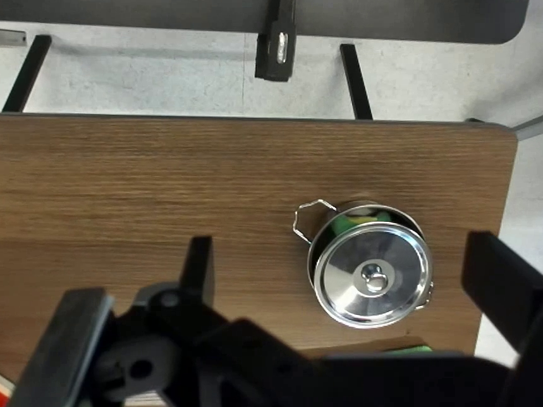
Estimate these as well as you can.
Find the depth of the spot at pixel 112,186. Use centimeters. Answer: 38.3 cm.
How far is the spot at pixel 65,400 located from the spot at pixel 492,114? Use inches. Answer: approx 43.9 in
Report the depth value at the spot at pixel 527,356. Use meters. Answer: Somewhere near 0.088 m.
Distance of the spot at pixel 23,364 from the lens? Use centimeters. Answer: The spot at pixel 23,364 sits about 43.5 cm away.
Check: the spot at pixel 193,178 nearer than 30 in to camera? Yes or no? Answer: yes
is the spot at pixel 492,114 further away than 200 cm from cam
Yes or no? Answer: no
